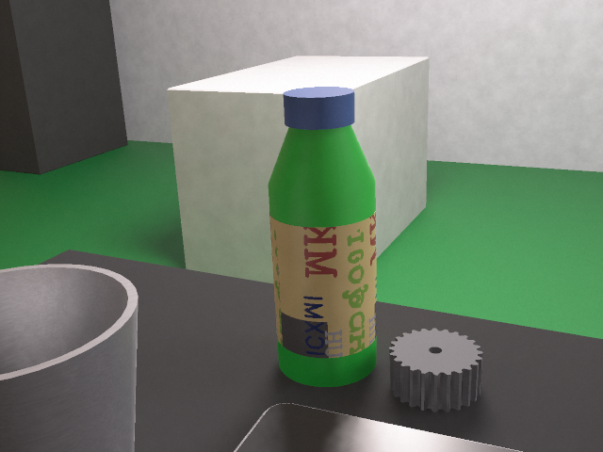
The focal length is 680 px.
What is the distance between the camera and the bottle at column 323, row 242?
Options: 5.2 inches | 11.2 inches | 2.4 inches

11.2 inches

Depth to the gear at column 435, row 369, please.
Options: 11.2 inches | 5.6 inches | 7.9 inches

11.2 inches

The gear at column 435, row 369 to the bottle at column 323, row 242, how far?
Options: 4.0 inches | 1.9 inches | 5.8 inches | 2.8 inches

2.8 inches

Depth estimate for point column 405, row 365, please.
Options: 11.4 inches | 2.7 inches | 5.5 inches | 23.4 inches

11.4 inches

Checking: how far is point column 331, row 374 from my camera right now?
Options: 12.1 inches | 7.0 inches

12.1 inches

